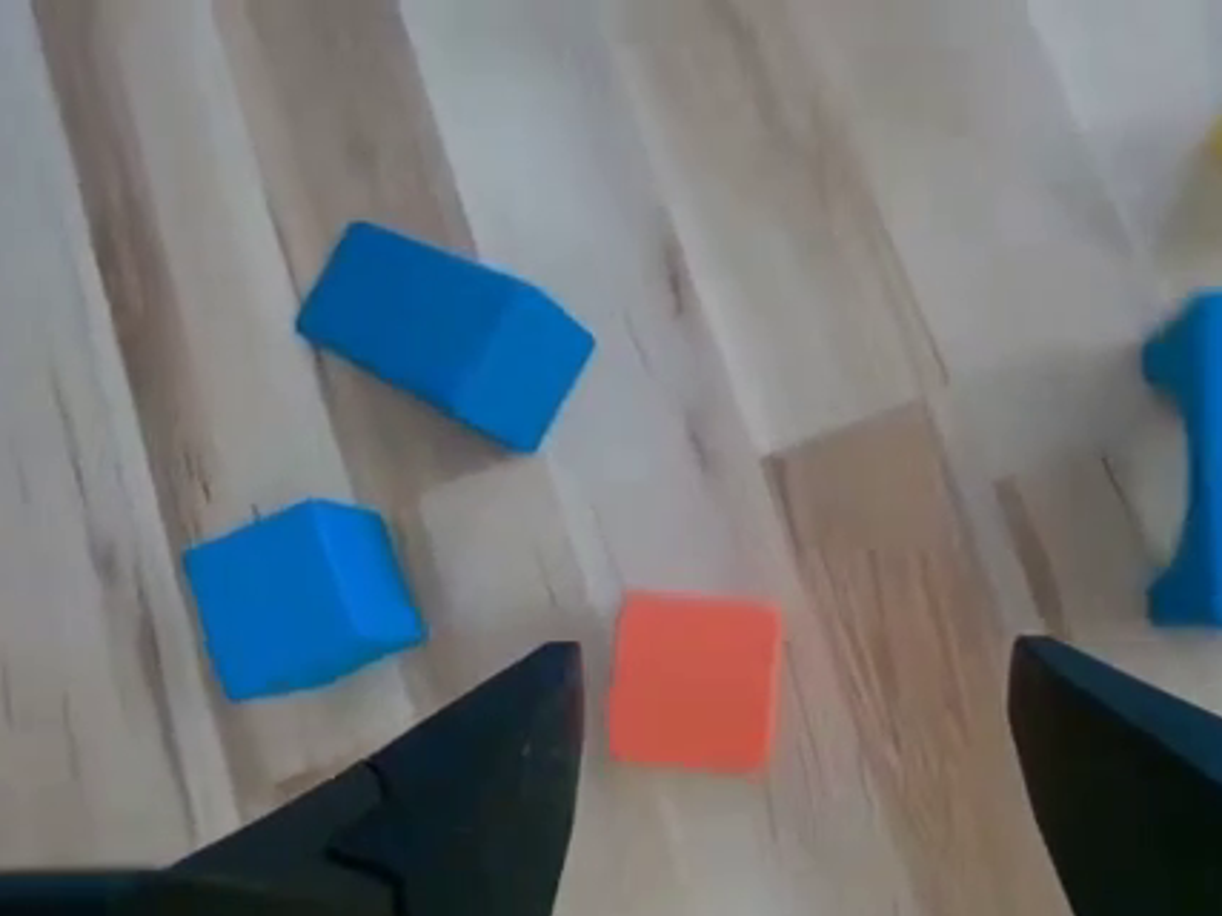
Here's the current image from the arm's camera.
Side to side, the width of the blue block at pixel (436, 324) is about 2.9 cm.
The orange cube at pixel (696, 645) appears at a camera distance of 16.7 cm.
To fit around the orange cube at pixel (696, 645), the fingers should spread 2.8 cm.
